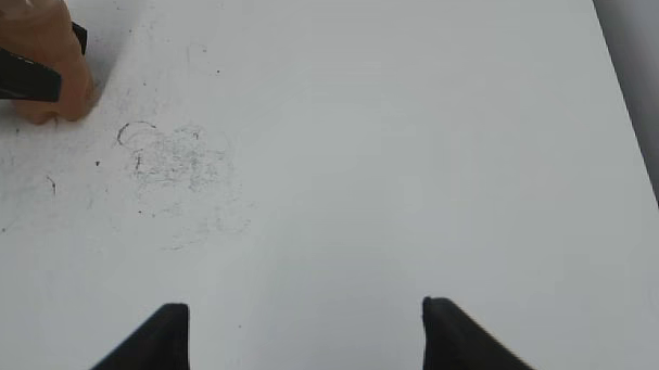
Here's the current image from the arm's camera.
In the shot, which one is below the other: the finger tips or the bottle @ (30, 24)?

the finger tips

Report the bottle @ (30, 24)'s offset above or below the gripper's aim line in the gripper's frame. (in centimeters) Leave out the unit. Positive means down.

-5

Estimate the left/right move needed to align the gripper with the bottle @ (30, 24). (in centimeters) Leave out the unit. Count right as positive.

-17

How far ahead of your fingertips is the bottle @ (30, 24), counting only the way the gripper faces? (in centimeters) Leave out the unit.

27

